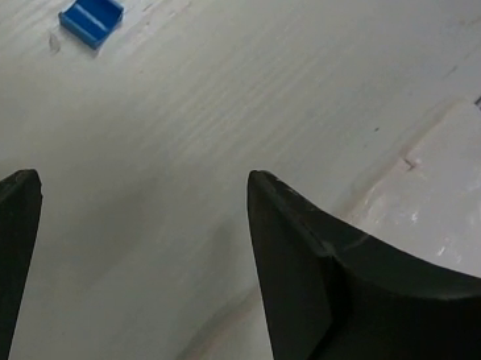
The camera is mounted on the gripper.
Q1. Tell me: right or left, which direction moves the gripper away from the tiny blue brick seen at (95, 13)?
A1. Right.

Q2. Along the gripper's pointing axis, does a displacement of 20 mm leave the fingertips short of the plane level with the tiny blue brick seen at (95, 13)? Reply YES or NO.
A2. YES.

